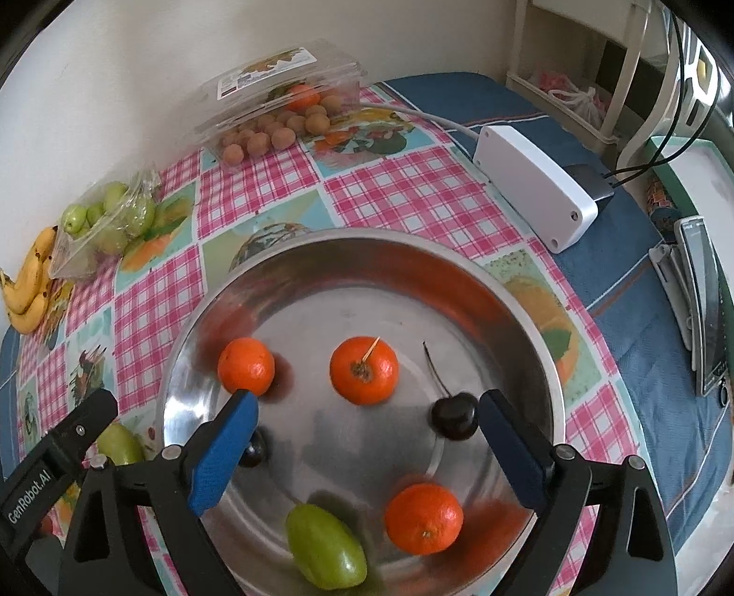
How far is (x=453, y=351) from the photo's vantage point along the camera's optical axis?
0.165 m

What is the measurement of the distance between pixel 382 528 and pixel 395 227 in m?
0.203

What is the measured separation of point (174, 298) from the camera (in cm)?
20.7

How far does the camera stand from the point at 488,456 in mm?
136

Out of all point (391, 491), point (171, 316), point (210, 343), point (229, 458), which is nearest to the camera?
point (229, 458)

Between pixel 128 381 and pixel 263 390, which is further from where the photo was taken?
pixel 128 381

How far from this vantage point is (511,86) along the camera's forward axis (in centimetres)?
35.0

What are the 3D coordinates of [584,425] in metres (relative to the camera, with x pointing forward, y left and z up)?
(0.134, -0.143, -0.081)

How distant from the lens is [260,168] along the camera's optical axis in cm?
26.2

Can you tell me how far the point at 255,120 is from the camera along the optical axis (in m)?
0.222

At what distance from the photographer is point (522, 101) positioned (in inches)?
11.83

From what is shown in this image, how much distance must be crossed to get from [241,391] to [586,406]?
7.94 inches

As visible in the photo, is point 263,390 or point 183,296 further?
point 183,296

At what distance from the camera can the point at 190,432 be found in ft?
0.476

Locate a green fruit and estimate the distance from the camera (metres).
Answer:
[325, 546], 0.100 metres

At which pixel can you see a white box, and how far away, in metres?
[536, 187], 0.179 metres

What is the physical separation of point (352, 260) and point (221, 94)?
0.757 ft

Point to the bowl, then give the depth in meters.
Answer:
[367, 236], 0.171 meters

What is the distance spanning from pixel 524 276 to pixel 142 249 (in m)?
0.361

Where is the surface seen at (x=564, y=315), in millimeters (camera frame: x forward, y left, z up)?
(169, -140, -10)
